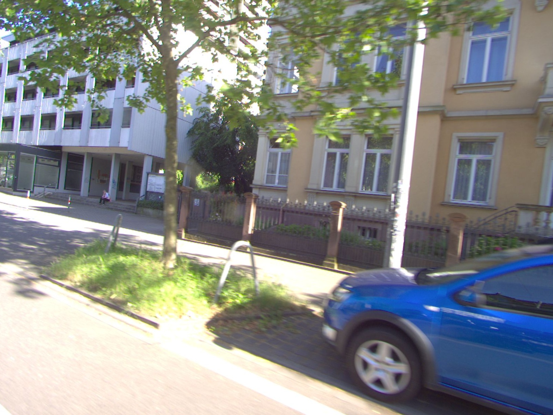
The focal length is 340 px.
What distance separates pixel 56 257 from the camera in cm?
692

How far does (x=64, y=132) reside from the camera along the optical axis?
93.6 ft

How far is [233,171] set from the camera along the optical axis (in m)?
26.2

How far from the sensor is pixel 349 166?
1279 cm

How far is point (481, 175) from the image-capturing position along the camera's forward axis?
11.8 m

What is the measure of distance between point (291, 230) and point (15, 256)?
7.22 m

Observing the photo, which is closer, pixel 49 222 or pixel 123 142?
pixel 49 222

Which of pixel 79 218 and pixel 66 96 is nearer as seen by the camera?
pixel 66 96

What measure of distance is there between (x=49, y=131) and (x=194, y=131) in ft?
45.3

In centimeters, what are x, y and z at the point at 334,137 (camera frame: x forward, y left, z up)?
(375, -63, 73)

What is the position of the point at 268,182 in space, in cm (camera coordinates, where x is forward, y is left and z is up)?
(1529, 37, 107)

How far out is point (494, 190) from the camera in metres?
11.1

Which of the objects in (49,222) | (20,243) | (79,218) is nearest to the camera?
(20,243)

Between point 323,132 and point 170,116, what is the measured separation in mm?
3051

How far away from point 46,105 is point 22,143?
5.09m

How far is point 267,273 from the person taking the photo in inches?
305

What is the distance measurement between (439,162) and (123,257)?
10519mm

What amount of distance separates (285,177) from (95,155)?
2277cm

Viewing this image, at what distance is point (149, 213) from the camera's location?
21921 millimetres

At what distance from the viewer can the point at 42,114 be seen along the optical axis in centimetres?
3067

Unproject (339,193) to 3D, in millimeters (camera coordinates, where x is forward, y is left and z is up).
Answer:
(12810, -2353, 492)

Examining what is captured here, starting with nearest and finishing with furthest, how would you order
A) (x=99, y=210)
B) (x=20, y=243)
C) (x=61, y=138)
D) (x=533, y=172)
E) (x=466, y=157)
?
(x=20, y=243) < (x=533, y=172) < (x=466, y=157) < (x=99, y=210) < (x=61, y=138)

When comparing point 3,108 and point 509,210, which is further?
point 3,108
